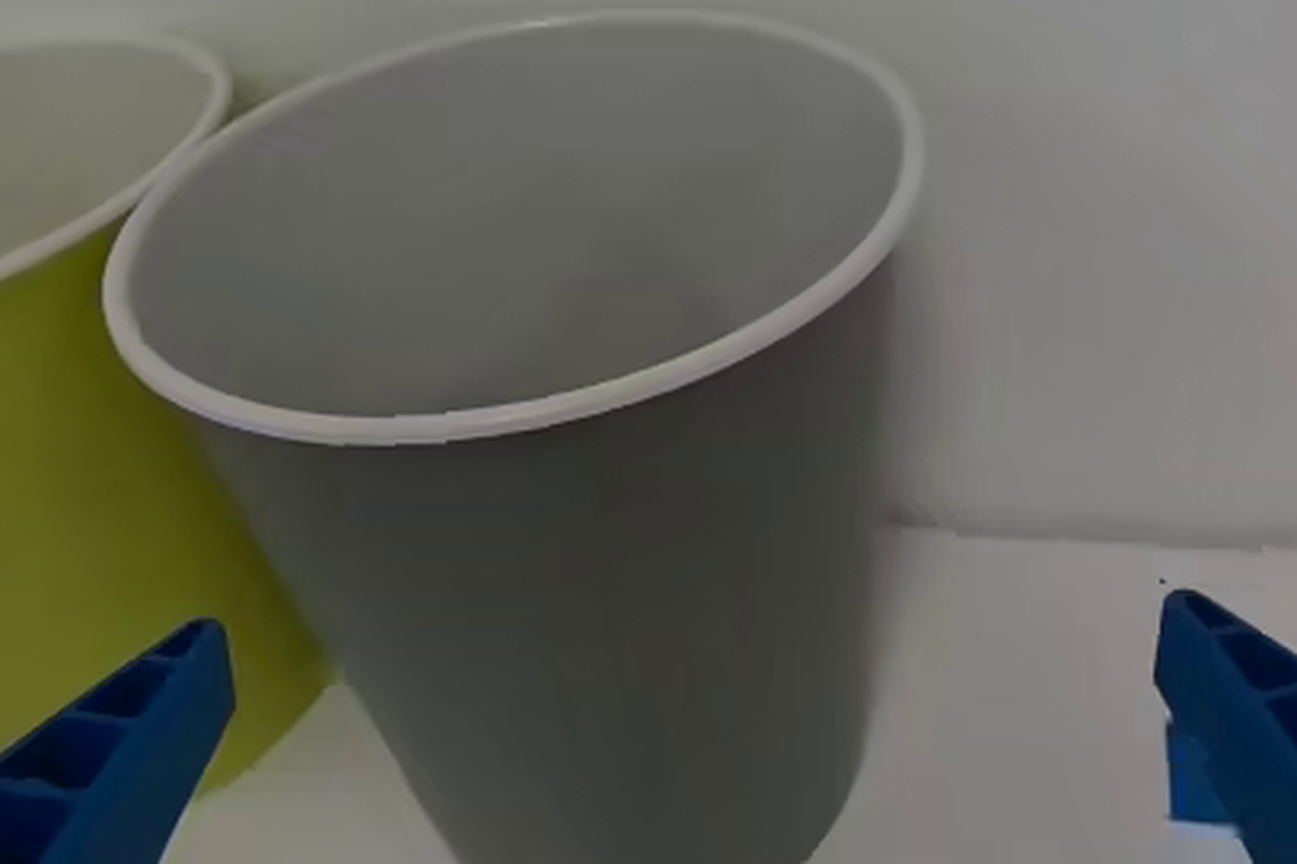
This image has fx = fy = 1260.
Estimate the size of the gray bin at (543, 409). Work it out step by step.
Real span ≈ 25.7 cm
Opposite edges: (450, 843), (533, 25)
Span in pixels = √((533 - 450)² + (843 - 25)²) = 822 px
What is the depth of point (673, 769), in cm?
33.8
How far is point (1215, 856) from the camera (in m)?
0.38
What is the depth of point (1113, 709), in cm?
42.9
